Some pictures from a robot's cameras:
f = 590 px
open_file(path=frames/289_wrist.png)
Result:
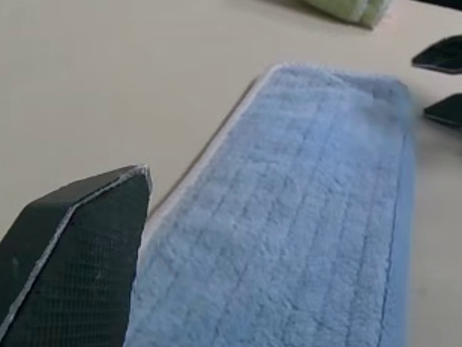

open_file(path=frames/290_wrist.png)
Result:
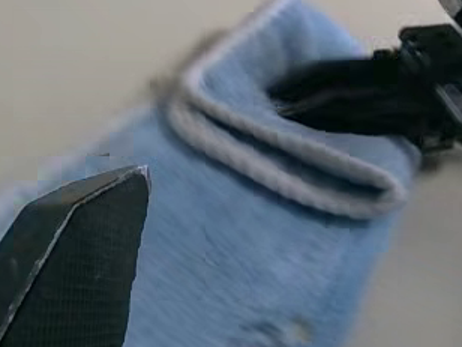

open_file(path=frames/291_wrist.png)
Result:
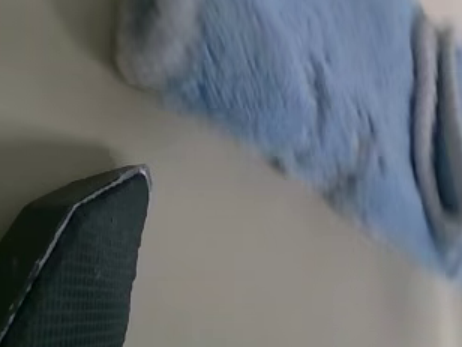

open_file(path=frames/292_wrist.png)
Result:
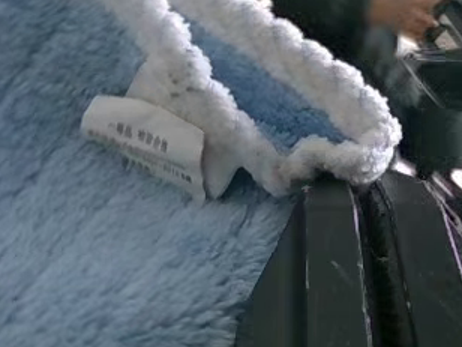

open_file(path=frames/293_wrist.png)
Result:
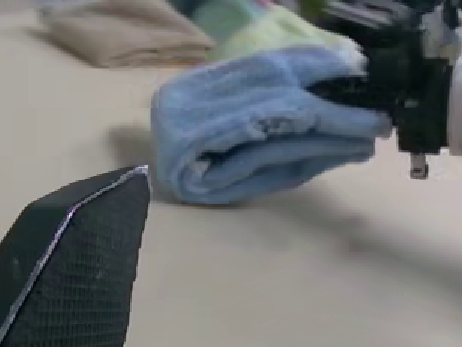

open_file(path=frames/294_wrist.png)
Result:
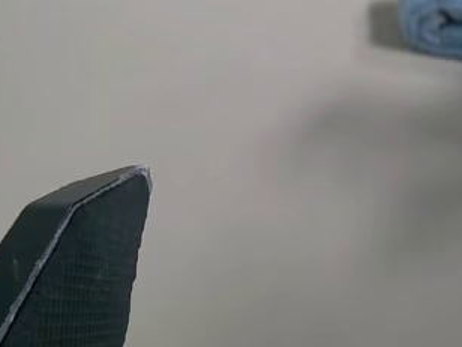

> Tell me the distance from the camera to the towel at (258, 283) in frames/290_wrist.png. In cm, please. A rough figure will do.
20 centimeters
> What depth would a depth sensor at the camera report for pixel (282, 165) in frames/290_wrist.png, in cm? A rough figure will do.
24 centimeters
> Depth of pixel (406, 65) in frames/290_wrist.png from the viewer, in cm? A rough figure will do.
28 centimeters
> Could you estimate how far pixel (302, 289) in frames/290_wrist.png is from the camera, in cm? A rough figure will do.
20 centimeters
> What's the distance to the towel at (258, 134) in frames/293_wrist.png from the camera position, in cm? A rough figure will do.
37 centimeters
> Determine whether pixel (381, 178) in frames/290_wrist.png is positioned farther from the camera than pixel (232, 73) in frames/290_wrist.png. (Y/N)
N
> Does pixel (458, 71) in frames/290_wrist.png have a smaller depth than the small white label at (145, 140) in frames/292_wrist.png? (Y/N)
N
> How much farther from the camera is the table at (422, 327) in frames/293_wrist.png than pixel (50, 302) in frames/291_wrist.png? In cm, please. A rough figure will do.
24 centimeters
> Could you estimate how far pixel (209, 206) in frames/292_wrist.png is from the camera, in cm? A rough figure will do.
10 centimeters
